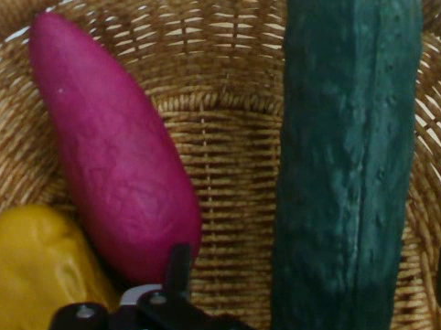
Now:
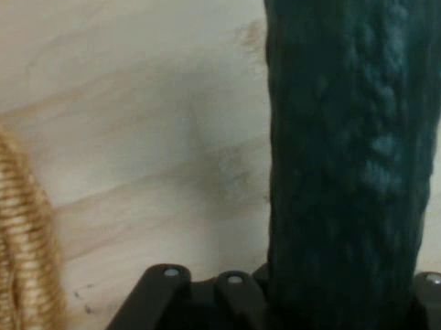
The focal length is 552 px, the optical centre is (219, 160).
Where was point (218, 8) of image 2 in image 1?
out of view
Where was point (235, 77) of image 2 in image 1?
out of view
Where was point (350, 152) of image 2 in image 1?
moved
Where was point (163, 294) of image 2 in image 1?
moved
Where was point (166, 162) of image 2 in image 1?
out of view
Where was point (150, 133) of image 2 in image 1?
out of view
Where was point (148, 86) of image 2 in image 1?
out of view
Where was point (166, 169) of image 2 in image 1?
out of view
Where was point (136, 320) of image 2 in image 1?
on the gripper
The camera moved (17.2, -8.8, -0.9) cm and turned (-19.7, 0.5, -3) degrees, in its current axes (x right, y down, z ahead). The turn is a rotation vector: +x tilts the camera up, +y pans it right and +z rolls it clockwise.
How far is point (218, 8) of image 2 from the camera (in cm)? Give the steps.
In image 1: out of view, so can't triangulate
Depth by eye: about 24.0 cm
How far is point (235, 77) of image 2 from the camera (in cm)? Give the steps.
In image 1: out of view, so can't triangulate
Depth by eye: about 24.1 cm
